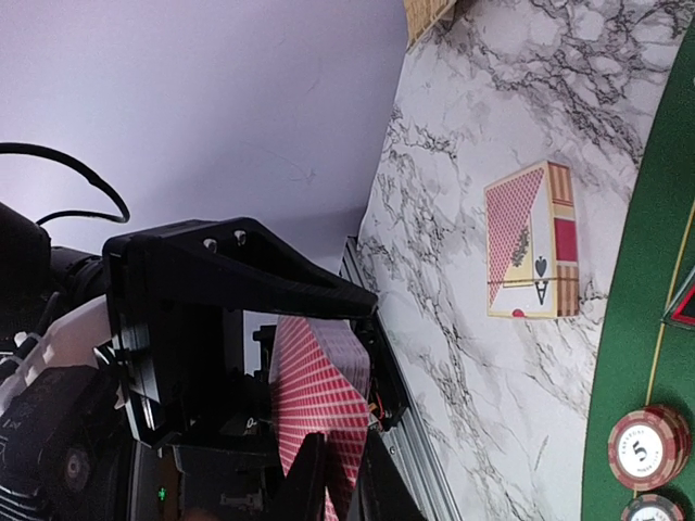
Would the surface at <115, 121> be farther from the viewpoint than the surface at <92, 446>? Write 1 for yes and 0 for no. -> 1
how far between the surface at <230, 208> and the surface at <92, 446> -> 0.506 metres.
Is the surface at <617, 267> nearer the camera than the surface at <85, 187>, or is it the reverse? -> The surface at <617, 267>.
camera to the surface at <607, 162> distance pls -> 0.164 metres.
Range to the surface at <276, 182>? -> 0.551 metres.
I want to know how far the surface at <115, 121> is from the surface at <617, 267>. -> 0.573 metres.
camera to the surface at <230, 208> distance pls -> 0.566 metres.
